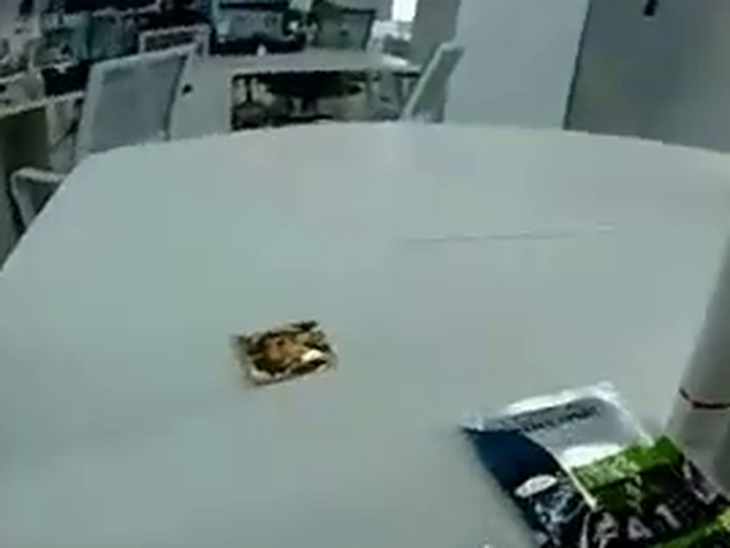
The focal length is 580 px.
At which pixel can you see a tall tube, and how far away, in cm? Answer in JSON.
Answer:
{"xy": [728, 307], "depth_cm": 26.8}

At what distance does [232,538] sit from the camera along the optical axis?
259 millimetres

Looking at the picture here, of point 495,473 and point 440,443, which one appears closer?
point 495,473

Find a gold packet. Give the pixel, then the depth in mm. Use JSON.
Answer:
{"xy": [286, 351], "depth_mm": 402}

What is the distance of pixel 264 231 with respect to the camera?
1.986 feet

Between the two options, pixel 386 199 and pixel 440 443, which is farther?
pixel 386 199

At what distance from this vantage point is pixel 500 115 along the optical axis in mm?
3145

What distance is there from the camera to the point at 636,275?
0.533 metres

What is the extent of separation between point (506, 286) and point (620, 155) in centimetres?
72.0

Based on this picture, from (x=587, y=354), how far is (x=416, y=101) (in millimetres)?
1728

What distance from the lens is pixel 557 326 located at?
1.417 feet

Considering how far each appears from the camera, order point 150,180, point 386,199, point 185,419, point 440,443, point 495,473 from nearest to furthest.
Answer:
point 495,473
point 440,443
point 185,419
point 386,199
point 150,180

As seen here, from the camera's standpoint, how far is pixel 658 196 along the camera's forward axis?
815 millimetres

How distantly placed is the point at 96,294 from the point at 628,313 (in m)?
0.481

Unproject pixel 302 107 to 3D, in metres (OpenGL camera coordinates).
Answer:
(-0.372, 0.894, -3.006)

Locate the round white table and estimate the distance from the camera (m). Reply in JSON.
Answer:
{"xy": [207, 489], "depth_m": 0.289}

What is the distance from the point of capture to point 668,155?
1133 mm

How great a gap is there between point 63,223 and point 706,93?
3.164 meters

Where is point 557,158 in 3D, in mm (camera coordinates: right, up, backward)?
(326, 213, -968)

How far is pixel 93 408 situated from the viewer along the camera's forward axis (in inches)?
13.91
